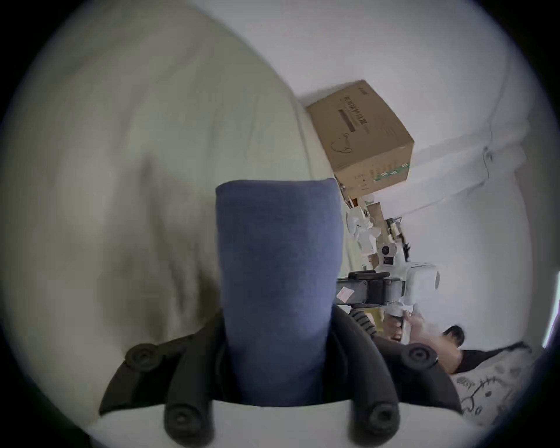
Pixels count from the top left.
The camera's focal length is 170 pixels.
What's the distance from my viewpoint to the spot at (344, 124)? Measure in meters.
Roughly 0.826 meters.
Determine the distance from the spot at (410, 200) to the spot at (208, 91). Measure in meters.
Just about 3.447 meters.
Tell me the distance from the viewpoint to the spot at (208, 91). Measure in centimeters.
16.6 centimeters.
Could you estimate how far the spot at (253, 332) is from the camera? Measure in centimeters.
Depth: 6.1 centimeters.
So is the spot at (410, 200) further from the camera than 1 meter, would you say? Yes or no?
Yes
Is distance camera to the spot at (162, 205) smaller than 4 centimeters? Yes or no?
No
